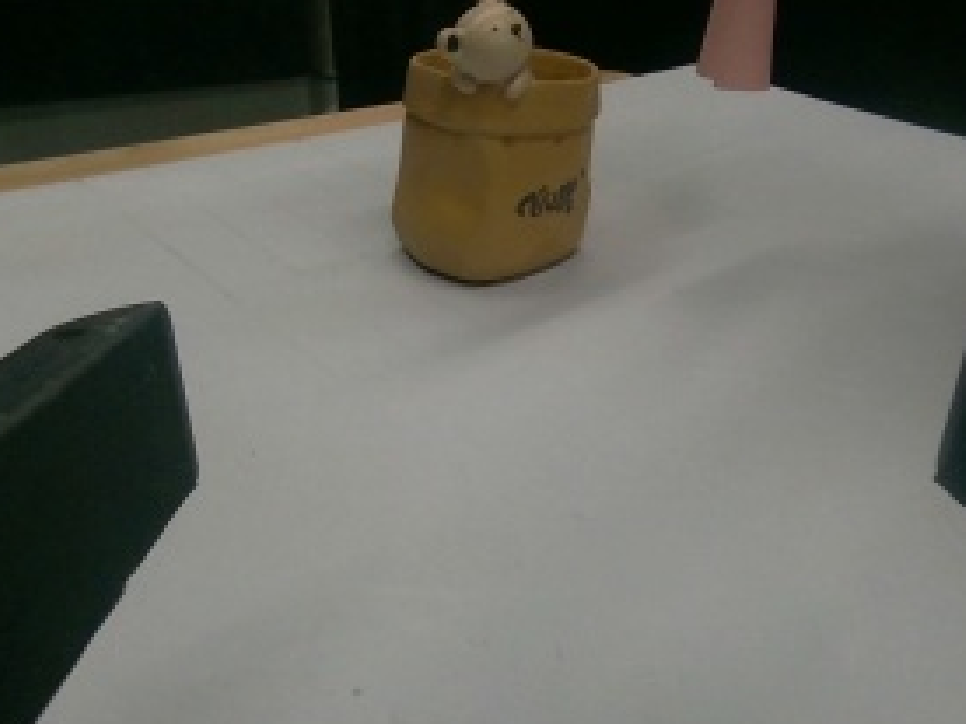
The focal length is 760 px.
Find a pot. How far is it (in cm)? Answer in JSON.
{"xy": [495, 166], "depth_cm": 28.5}
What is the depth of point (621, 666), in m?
0.17
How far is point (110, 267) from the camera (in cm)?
30.0
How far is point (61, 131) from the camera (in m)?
1.52
